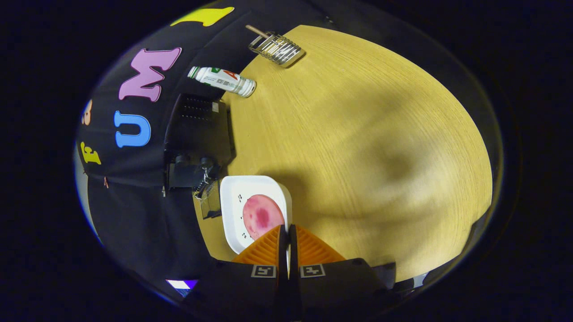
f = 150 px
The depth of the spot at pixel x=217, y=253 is 537 mm.
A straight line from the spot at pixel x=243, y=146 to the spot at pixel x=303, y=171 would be 202 mm long.
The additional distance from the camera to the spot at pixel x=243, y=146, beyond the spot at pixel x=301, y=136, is 123 mm.
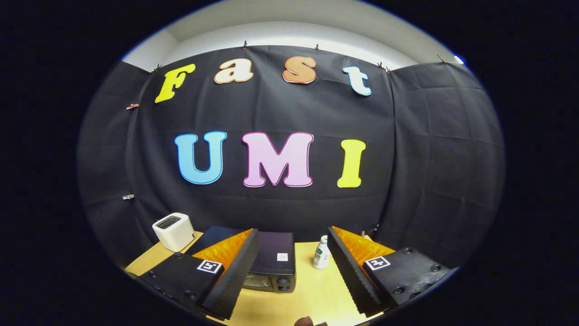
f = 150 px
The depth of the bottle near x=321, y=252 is 449 mm.
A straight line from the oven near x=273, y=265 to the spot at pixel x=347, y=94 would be 997 mm long.
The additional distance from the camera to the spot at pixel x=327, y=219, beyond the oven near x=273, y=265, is 526 mm.
